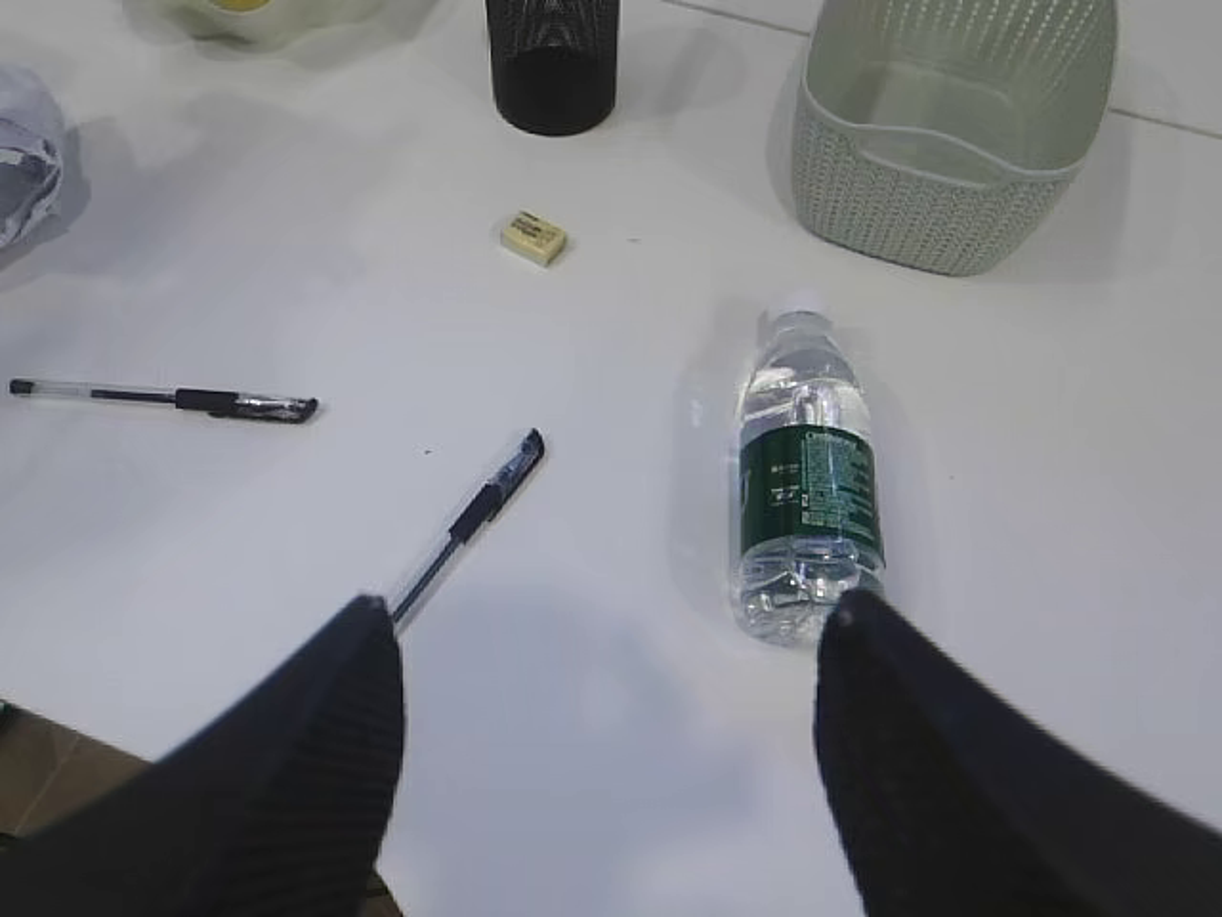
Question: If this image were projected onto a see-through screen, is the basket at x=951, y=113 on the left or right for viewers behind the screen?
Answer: Left.

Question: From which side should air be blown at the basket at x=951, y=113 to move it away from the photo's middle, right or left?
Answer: Left.

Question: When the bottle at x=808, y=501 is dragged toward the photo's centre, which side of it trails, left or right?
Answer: Right.

